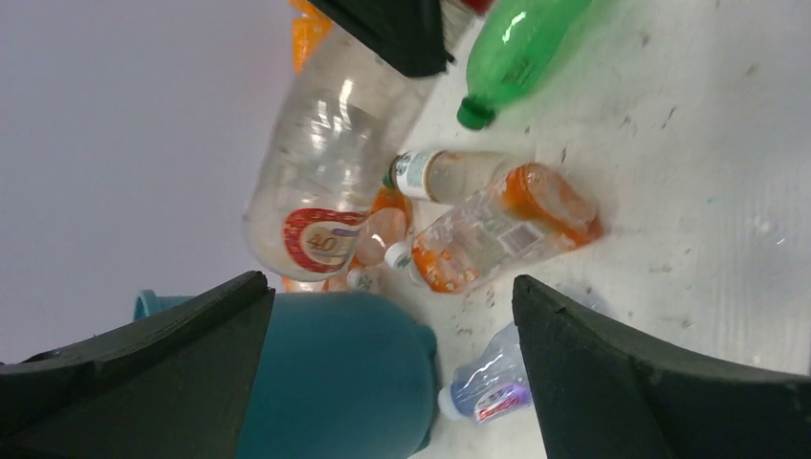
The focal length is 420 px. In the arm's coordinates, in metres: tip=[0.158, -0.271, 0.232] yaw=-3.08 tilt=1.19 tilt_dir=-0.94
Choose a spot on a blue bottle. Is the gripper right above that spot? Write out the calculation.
Blue bottle: pixel (488, 392)
Going straight down, the gripper lands at: (657, 263)
Gap right in the image ≈ -0.125 m
Gap up in the image ≈ -0.119 m
Image right, in the arm's axes = (cos(yaw), sin(yaw)) = (cos(-3.08), sin(-3.08)) = (-0.998, -0.062)
Image up, in the arm's axes = (-sin(yaw), cos(yaw)) = (0.062, -0.998)
Move = gap right · image right + gap up · image up = -0.125 · (-0.998, -0.062) + (-0.119) · (0.062, -0.998) = (0.117, 0.127) m
Goal = tip + move = (0.158, -0.271) + (0.117, 0.127) = (0.275, -0.144) m
Length of the move = √(0.117² + 0.127²) = 0.173 m
Lined up (within 0.02 m)? 0.173 ≥ 0.02, so no
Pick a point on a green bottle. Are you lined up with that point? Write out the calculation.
Green bottle: pixel (522, 33)
Going straight down, the gripper lands at: (657, 263)
Gap right in the image ≈ -0.072 m
Gap up in the image ≈ 0.170 m
Image right, in the arm's axes = (cos(yaw), sin(yaw)) = (cos(-3.08), sin(-3.08)) = (-0.998, -0.062)
Image up, in the arm's axes = (-sin(yaw), cos(yaw)) = (0.062, -0.998)
Move = gap right · image right + gap up · image up = -0.072 · (-0.998, -0.062) + 0.170 · (0.062, -0.998) = (0.082, -0.165) m
Goal = tip + move = (0.158, -0.271) + (0.082, -0.165) = (0.240, -0.436) m
Length of the move = √(0.082² + (-0.165)²) = 0.184 m
Lined up (within 0.02 m)? 0.184 ≥ 0.02, so no
